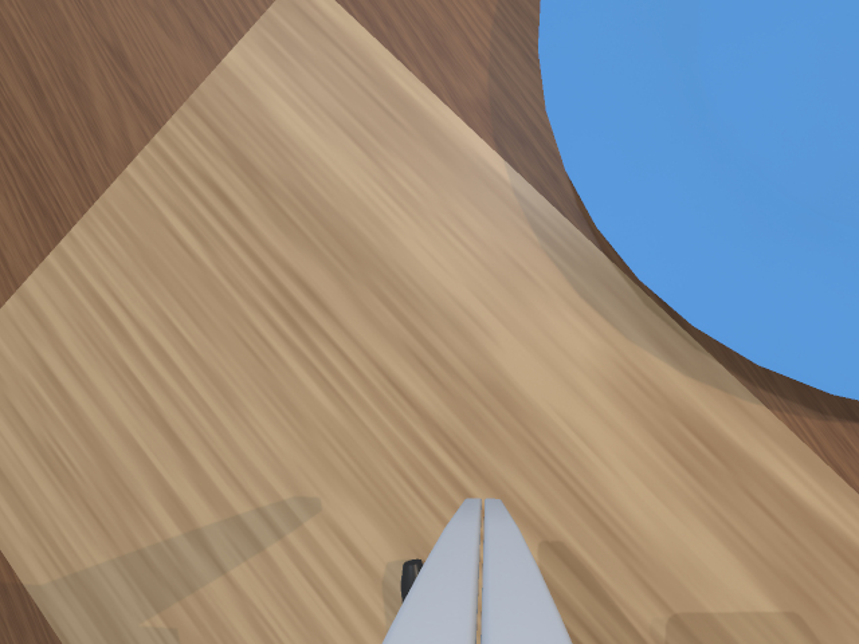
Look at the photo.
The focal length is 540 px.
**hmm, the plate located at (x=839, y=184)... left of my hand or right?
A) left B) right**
B) right

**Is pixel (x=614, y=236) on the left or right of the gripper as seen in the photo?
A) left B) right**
B) right

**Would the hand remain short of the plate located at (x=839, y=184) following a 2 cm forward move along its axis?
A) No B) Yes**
B) Yes

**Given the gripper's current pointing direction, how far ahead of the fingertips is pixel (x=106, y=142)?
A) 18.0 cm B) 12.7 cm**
B) 12.7 cm

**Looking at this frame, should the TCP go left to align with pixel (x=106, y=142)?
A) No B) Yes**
B) Yes

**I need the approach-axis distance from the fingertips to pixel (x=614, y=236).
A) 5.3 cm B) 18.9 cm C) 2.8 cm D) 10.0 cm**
A) 5.3 cm

